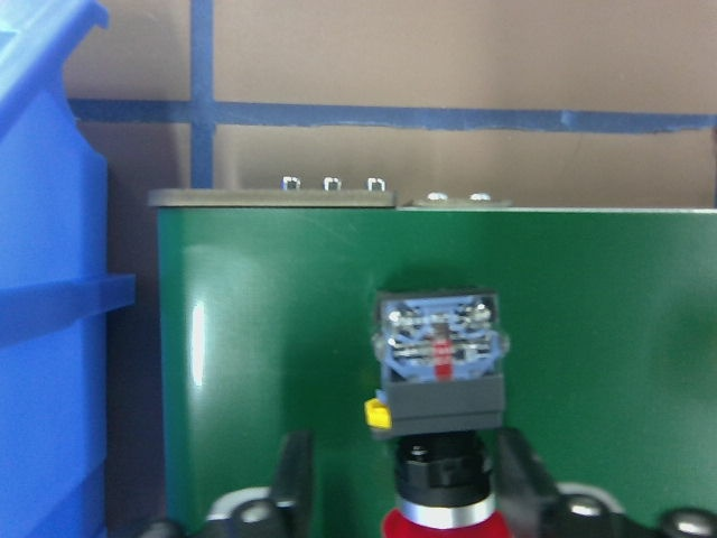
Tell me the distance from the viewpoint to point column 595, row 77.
238 mm.
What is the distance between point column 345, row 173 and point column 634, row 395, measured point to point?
145 mm.
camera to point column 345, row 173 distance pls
236 mm.
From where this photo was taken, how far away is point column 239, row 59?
232 mm.
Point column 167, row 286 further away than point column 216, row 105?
No.
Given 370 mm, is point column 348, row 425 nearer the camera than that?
Yes.
